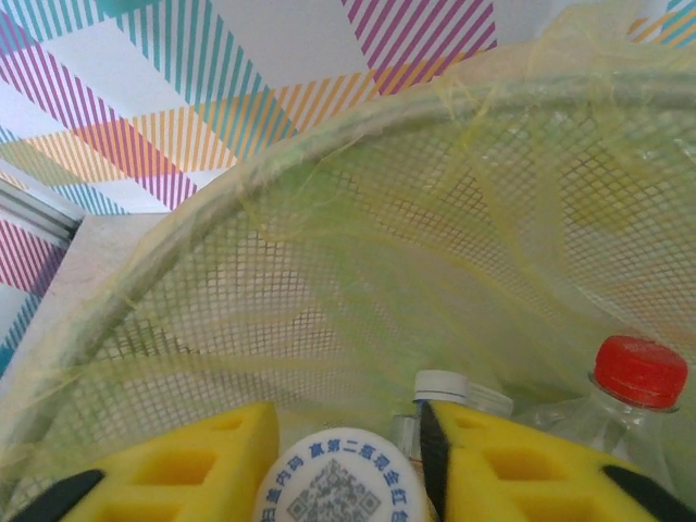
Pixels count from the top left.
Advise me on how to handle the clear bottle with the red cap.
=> Grip it gently just below the cap, since the thin plastic could crumple if squeezed hard.
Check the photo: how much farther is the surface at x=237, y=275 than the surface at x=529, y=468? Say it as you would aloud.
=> sixty-eight millimetres
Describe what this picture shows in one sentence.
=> Yellow gripper fingers reach into a mesh basket lined with a thin yellow plastic bag, which holds a few bottles with white and red caps, next to a surface with colorful striped patterns.
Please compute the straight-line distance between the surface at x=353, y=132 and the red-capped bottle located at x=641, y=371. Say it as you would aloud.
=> one hundred forty-eight millimetres
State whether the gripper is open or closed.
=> It's open.
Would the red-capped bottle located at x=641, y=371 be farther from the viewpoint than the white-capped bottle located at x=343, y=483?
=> yes
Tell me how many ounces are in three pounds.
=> There are 48 ounces in three pounds.
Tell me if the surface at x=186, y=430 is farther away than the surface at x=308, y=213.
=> no
